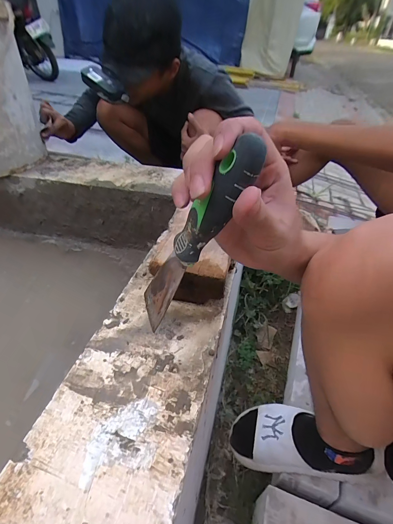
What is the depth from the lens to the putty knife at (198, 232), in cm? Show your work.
Edges: (259, 137), (146, 311)
True size parallel to the image plane ≈ 16.7 cm
Size in pixels = √((259 - 146)² + (311 - 137)²) = 207 px
Focal length ≈ 280 px
Distance from the camera = focal length × true size / size in pixels = 280 × 16.7 / 207 = 22.6 cm
